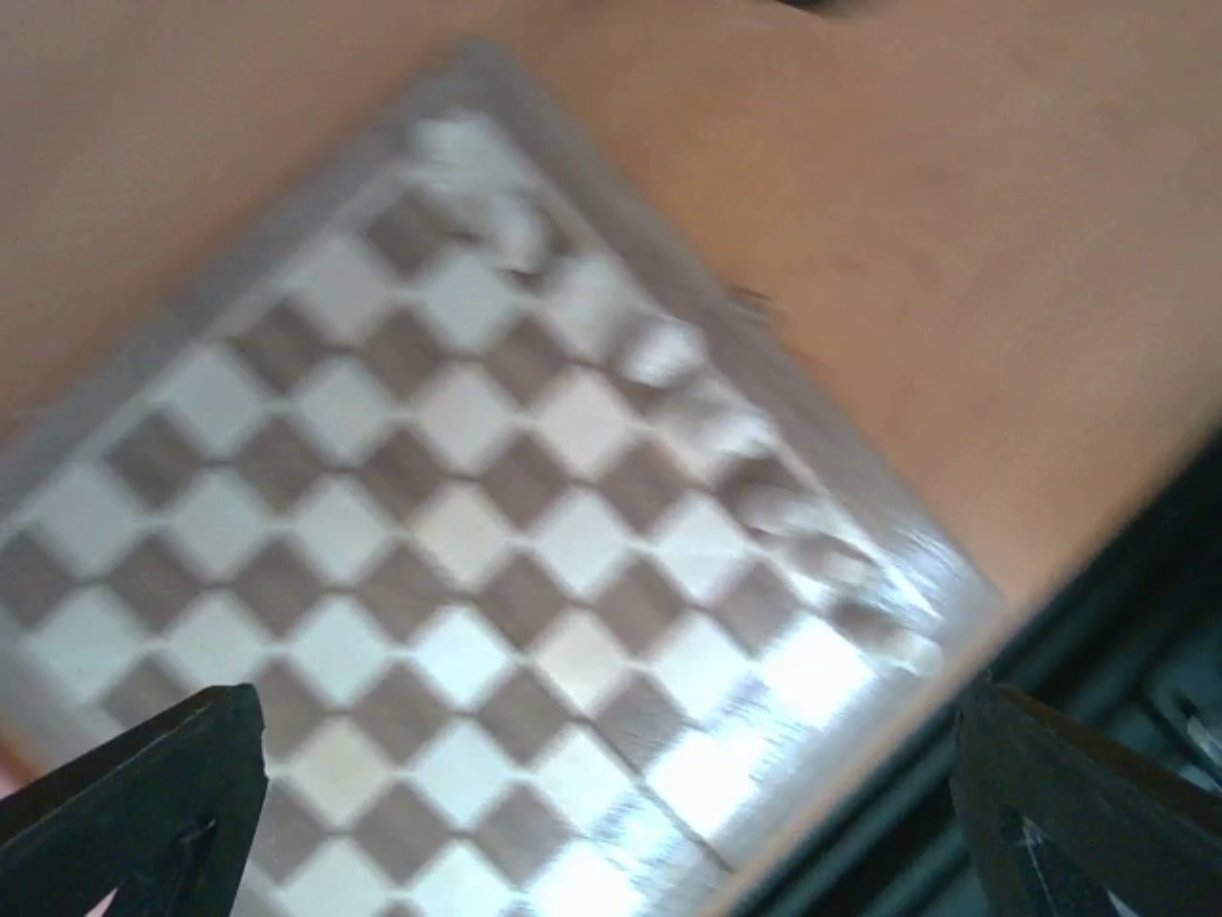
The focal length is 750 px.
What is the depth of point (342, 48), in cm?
28.8
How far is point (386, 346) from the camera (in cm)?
26.3
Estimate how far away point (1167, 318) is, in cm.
31.0
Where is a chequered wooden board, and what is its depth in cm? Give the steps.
Location: (392, 505)
Edges: (207, 334), (723, 882)
Apparent size = √((723 - 207)² + (882 - 334)²) = 753 px
Actual size ≈ 26.8 cm
Depth = focal length · actual size / apparent size = 750 · 26.8 / 753 = 26.7 cm
